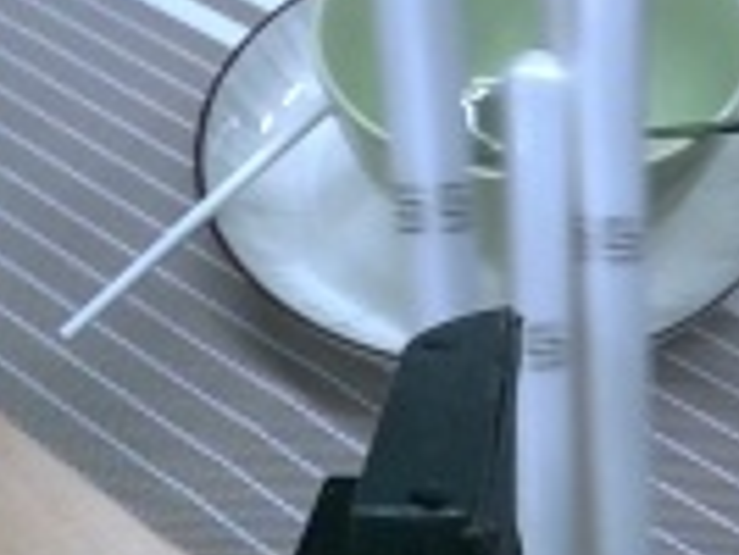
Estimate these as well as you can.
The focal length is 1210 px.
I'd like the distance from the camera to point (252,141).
~0.391 m
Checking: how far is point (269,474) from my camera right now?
~0.334 m
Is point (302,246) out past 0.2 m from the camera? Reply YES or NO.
YES
